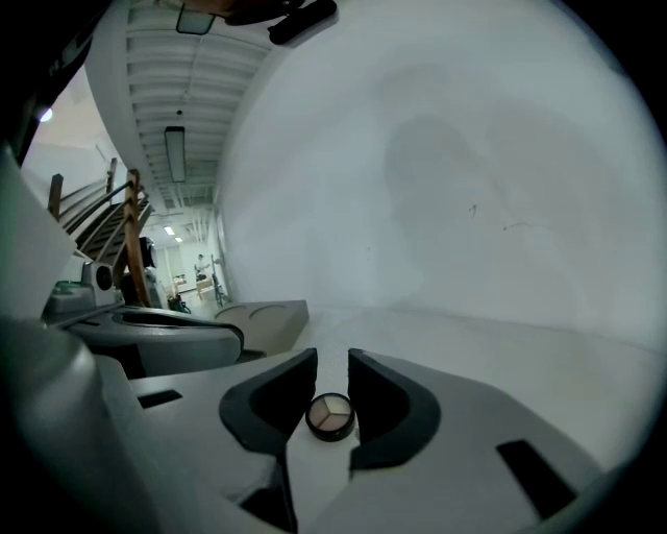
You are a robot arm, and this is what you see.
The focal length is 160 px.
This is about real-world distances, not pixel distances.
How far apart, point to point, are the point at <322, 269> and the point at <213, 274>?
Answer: about 361.6 cm
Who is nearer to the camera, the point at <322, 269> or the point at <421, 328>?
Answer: the point at <421, 328>
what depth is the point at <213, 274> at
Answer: about 301.0 cm
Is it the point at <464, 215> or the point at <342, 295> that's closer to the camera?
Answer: the point at <464, 215>
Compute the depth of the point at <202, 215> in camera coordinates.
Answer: about 309.7 cm
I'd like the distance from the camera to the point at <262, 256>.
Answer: about 100.7 cm
